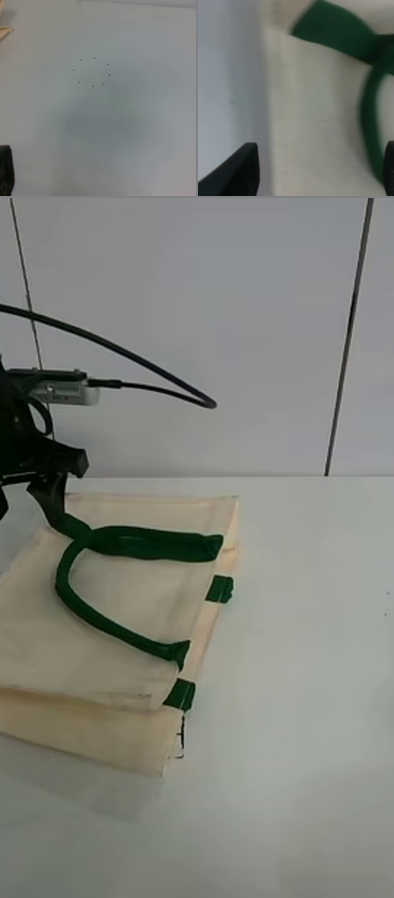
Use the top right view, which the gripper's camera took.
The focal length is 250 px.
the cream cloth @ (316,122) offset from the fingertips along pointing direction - 0.113 m
